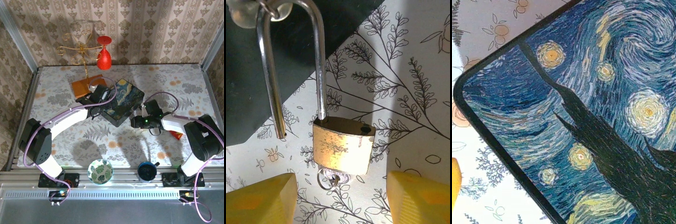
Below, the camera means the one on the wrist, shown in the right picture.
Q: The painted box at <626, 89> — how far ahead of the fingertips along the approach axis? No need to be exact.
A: 64 mm
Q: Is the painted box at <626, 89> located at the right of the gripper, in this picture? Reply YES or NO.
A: YES
